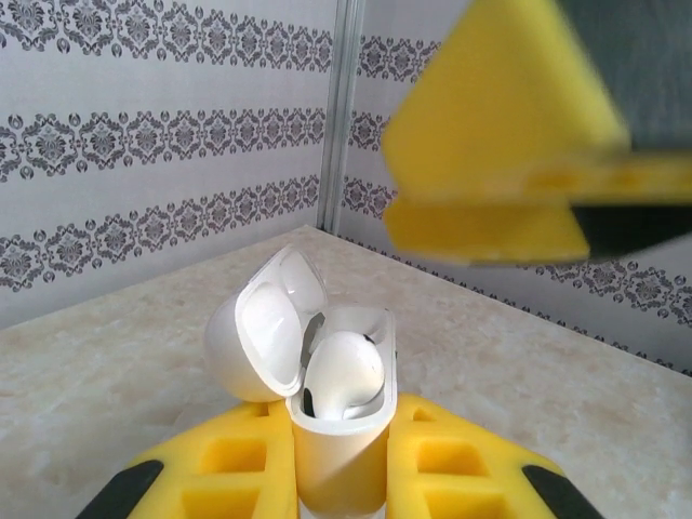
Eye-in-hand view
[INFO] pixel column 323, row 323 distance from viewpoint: 10.9 cm.
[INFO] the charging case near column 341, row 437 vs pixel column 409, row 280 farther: Pixel column 409, row 280.
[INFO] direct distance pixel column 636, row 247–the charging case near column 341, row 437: 11.2 cm.
